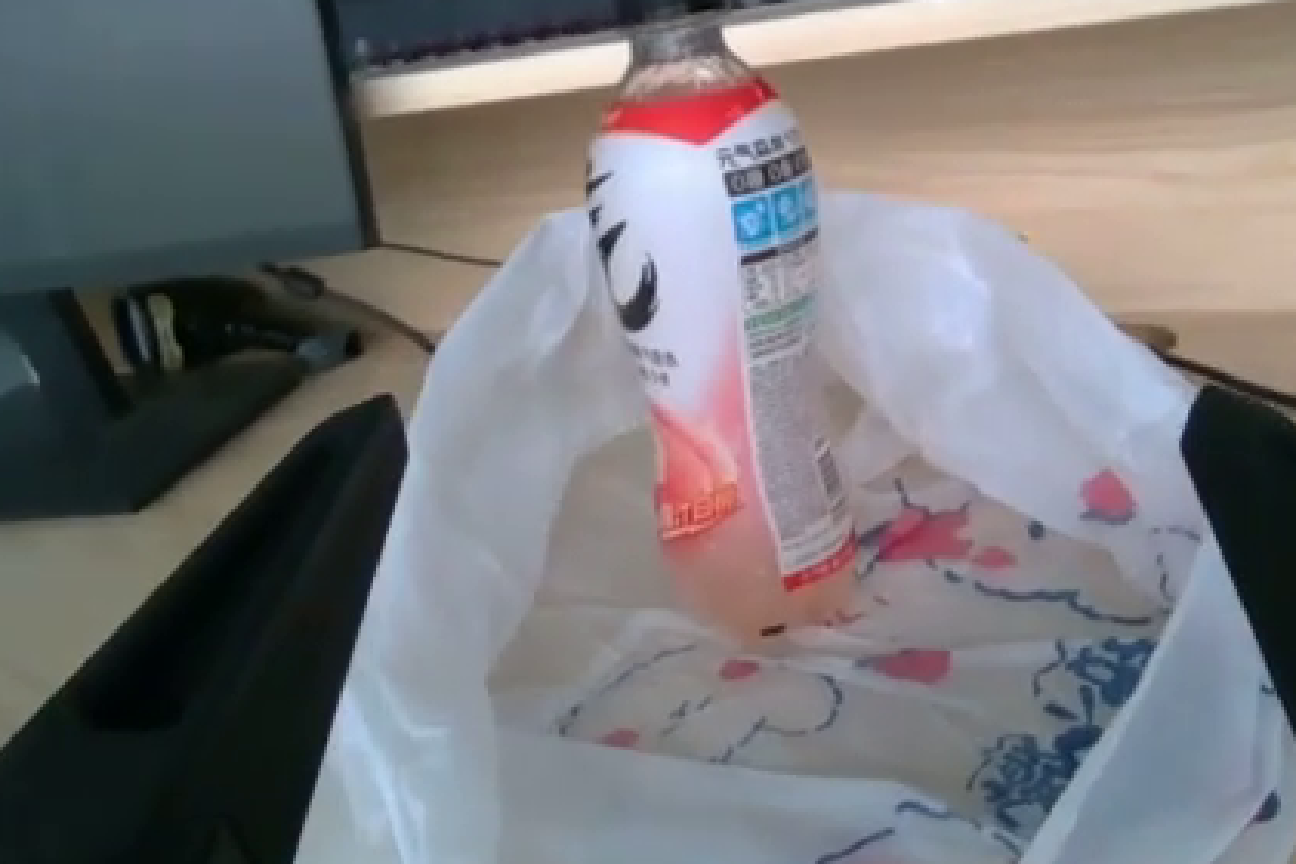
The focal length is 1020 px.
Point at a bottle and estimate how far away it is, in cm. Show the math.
Pixel: (702, 174)
Endpoints: (617, 313), (818, 277)
Span in pixels = √((818 − 617)² + (313 − 277)²) = 204 px
Actual span ≈ 5.7 cm
Depth = focal length × actual span / span in pixels = 1020 × 5.7 / 204 = 28.5 cm
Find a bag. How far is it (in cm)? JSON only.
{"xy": [988, 788], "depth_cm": 26.2}
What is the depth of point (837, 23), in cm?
40.9
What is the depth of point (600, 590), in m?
0.36
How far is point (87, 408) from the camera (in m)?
0.59
